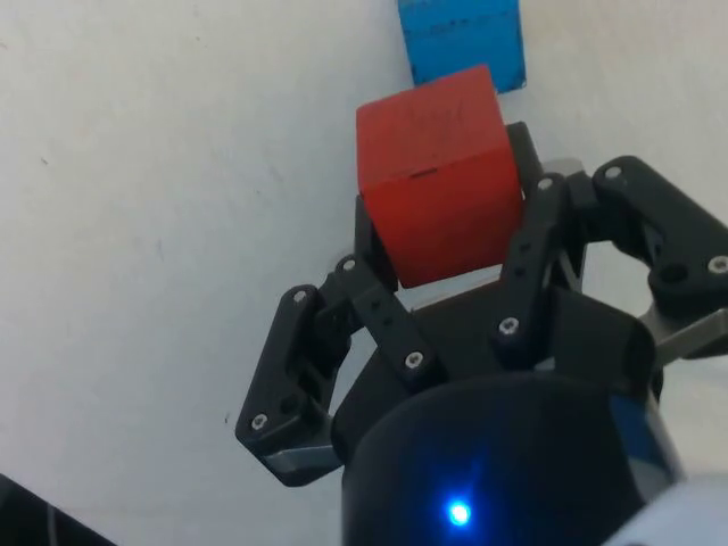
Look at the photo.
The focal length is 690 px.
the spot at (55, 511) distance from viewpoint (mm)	685
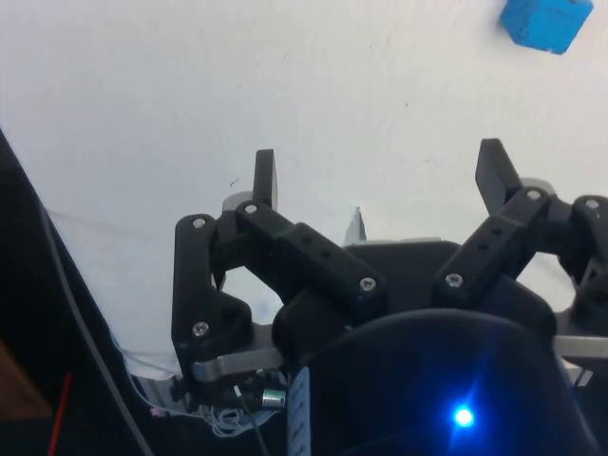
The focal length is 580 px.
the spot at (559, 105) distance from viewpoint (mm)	620
